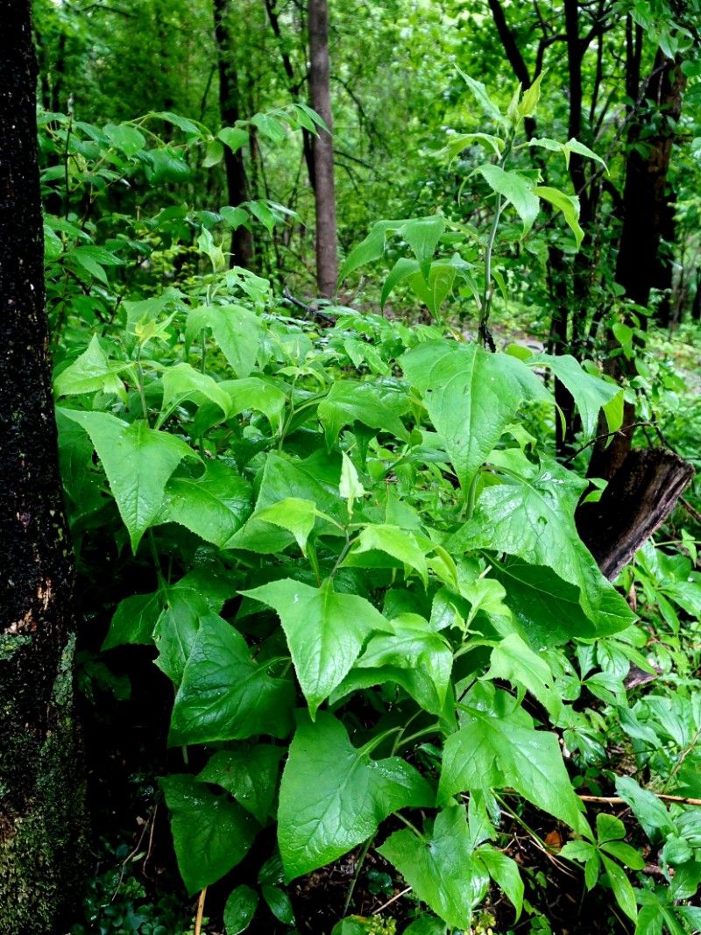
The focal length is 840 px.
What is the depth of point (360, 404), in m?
1.26
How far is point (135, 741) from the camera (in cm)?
151.6
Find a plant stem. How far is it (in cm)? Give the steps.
Position in the image: (357, 873)
Opposite edges: (343, 913), (373, 834)
Size in the image = √((373 - 343)² + (913 - 834)²) = 85 px
Actual size ≈ 13.1 cm
Distance = focal length · actual size / size in the image = 840 · 13.1 / 85 = 129.5 cm
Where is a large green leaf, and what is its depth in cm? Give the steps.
Position in the image: (544, 535)
Opposite edges: (488, 487), (633, 618)
Size in the image = √((633 - 488)² + (618 - 487)²) = 195 px
Actual size ≈ 28.5 cm
Distance = focal length · actual size / size in the image = 840 · 28.5 / 195 = 122.8 cm
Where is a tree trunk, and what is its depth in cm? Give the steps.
Position in the image: (640, 232)
Opposite edges: (606, 478), (662, 56)
Size in the image = √((662 - 606)² + (478 - 56)²) = 426 px
Actual size ≈ 153.8 cm
Distance = focal length · actual size / size in the image = 840 · 153.8 / 426 = 303.3 cm
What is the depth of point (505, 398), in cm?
113.0
